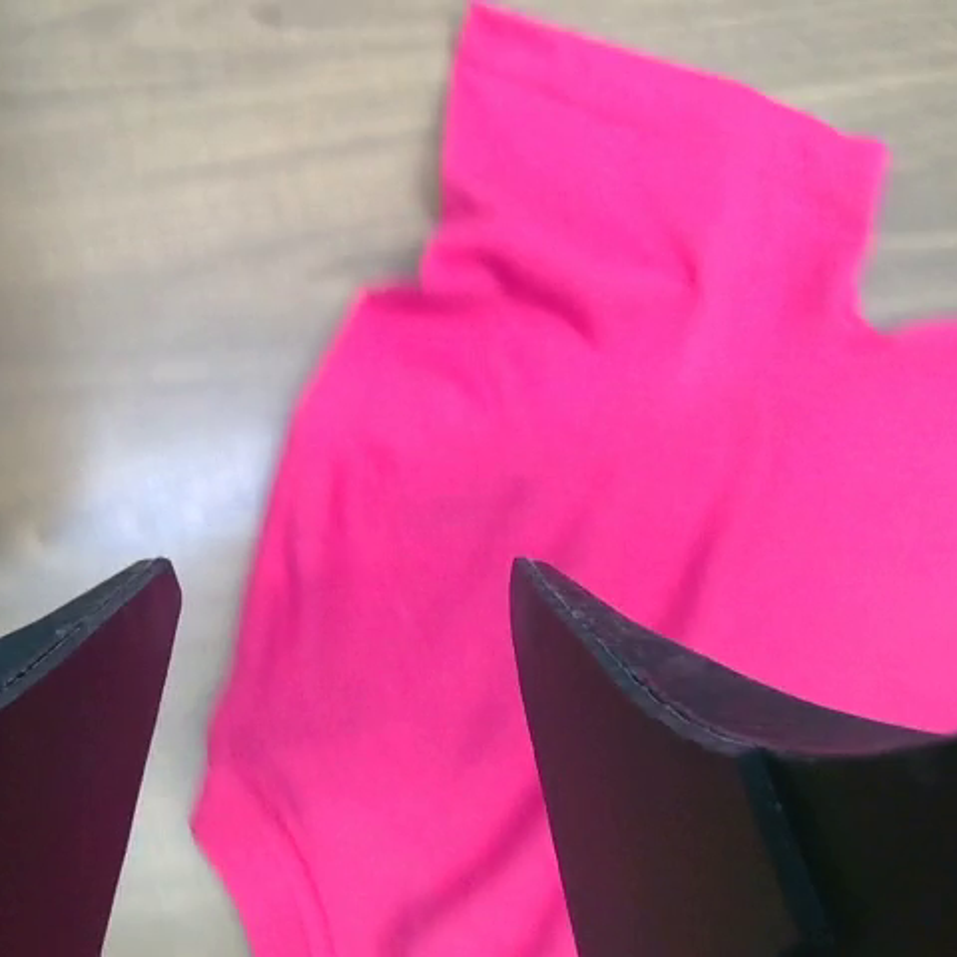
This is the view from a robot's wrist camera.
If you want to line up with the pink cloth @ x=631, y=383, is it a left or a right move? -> right
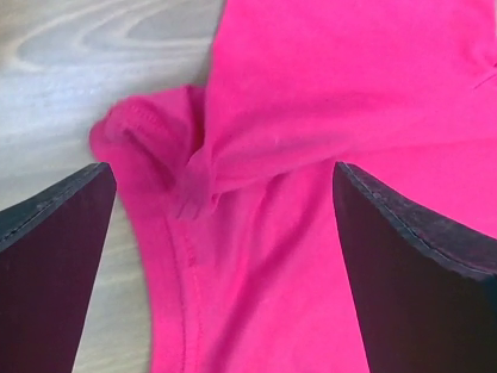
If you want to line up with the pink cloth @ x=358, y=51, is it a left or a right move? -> right
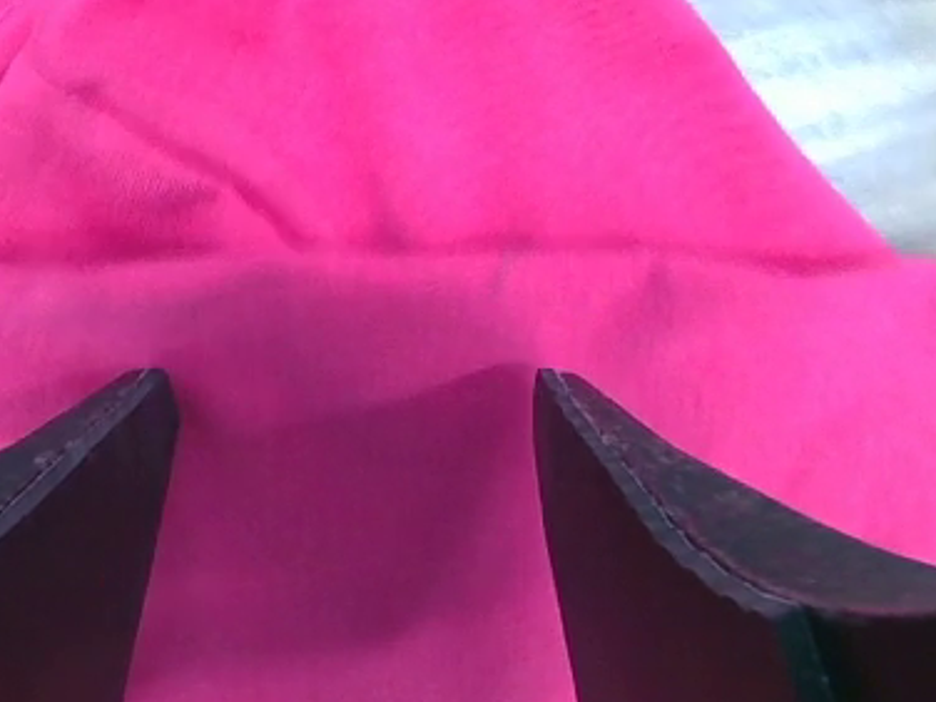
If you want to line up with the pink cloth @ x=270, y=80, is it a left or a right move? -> left
